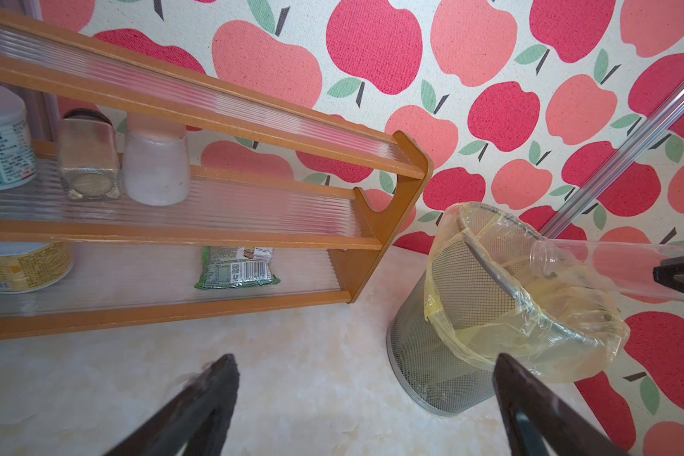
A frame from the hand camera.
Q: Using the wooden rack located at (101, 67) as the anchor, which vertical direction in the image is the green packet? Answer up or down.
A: down
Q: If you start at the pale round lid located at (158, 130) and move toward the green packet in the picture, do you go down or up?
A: down
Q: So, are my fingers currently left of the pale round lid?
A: no
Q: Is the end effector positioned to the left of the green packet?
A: no
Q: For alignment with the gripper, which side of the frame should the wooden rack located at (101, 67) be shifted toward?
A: right
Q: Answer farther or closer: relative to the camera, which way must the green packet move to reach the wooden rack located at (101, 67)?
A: closer
